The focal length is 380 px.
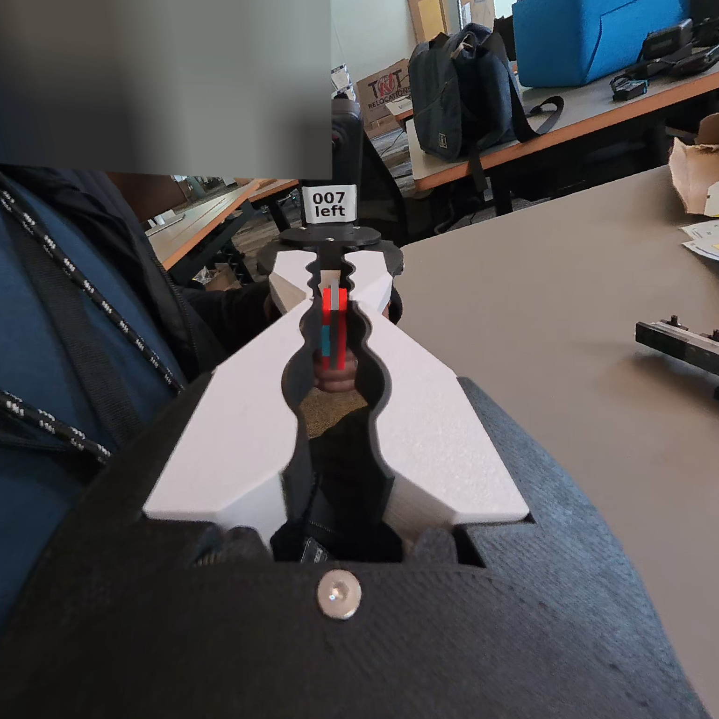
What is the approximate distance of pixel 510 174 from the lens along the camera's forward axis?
3.084ft

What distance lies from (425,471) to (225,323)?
0.307m

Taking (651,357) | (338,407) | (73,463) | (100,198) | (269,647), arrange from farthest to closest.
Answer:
(338,407) → (651,357) → (100,198) → (73,463) → (269,647)

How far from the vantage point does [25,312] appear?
0.158 metres

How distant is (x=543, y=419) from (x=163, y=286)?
0.279 meters

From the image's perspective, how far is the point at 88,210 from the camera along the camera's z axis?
0.708ft

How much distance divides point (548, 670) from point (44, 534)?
167 mm

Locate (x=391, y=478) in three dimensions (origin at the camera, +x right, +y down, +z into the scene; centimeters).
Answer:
(0.6, 2.2, 7.2)

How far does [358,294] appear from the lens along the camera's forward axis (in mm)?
175

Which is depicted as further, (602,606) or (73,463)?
(73,463)

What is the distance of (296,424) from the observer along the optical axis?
81mm

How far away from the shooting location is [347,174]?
256 mm

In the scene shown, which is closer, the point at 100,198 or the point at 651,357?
the point at 100,198

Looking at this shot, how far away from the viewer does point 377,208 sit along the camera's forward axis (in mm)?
1447

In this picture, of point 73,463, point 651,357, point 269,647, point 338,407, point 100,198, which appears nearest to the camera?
point 269,647

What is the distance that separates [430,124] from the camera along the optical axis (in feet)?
3.390

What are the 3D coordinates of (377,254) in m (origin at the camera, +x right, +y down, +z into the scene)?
(0.011, -0.067, 0.233)

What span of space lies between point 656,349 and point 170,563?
315 mm

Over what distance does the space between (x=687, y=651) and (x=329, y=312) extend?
0.197 m

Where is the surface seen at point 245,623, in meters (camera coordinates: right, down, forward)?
(-0.015, 0.033, 0.049)

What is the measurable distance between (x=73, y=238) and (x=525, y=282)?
0.386 metres

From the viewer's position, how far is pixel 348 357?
0.264m

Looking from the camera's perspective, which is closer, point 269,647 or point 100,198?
point 269,647
